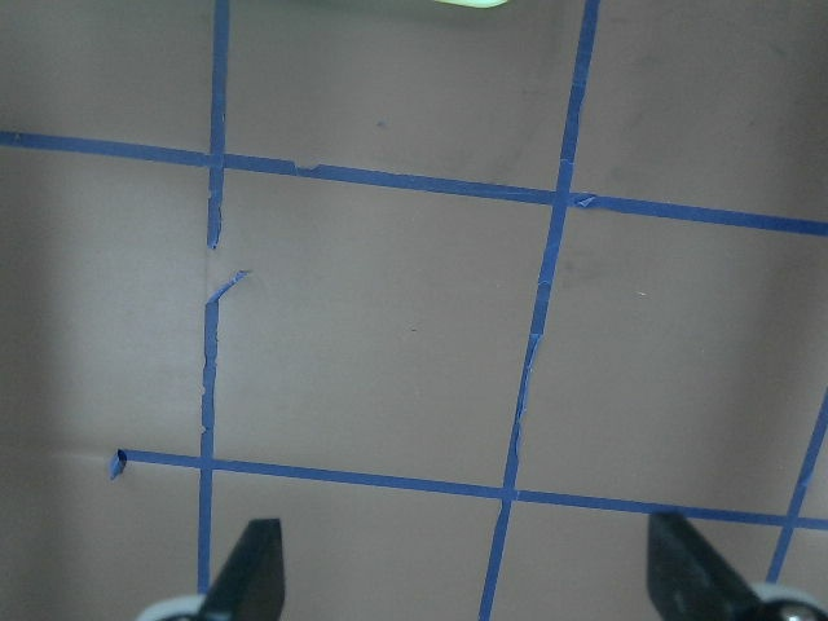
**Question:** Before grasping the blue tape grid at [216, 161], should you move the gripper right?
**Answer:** No.

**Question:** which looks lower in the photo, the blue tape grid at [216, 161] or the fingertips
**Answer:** The fingertips.

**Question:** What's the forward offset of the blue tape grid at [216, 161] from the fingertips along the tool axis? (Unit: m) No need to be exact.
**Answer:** 0.27 meters.

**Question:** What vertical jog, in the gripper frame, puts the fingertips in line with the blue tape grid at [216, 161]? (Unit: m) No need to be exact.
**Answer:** 0.14 meters up.

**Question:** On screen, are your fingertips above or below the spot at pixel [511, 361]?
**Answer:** Below.

